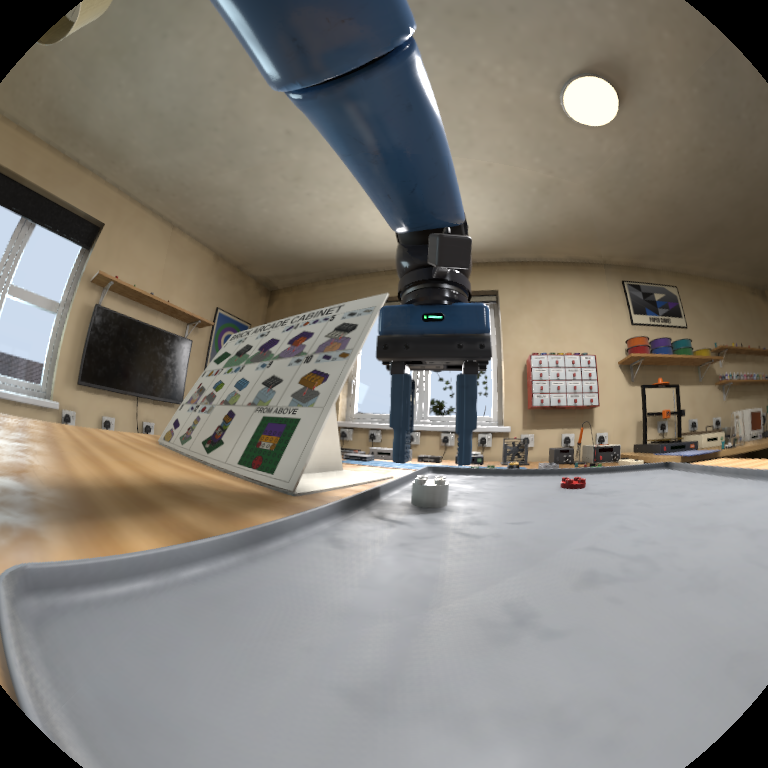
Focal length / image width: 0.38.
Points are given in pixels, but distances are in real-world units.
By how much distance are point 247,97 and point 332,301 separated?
1.859m

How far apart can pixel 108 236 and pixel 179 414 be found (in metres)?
1.822

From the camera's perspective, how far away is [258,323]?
8.805 ft

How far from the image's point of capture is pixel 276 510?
19.3cm

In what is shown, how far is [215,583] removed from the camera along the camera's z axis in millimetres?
74

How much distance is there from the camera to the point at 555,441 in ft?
5.776

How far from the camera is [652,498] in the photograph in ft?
0.561

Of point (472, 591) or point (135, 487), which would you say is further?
point (135, 487)

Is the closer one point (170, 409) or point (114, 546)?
point (114, 546)

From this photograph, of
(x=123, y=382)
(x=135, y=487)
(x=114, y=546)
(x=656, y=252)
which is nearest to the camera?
(x=114, y=546)

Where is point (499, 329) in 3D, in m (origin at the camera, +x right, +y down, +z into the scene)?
(0.900, -0.425, 2.147)

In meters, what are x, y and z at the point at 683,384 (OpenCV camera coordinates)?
(2.337, 0.004, 1.441)

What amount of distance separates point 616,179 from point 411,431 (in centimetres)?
191.6

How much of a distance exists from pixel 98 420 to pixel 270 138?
1.886 m

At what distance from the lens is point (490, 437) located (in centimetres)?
188.7

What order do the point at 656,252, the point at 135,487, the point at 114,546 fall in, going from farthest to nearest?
the point at 656,252, the point at 135,487, the point at 114,546

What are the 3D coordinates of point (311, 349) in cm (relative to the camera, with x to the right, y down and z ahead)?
(-10.0, -4.8, 39.7)

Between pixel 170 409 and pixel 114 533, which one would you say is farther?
pixel 170 409

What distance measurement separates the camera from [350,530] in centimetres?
15.8

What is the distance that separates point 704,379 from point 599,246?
1.425 meters

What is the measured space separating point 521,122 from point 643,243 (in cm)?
142.2

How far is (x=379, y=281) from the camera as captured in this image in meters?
2.420

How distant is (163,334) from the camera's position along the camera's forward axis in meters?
1.618
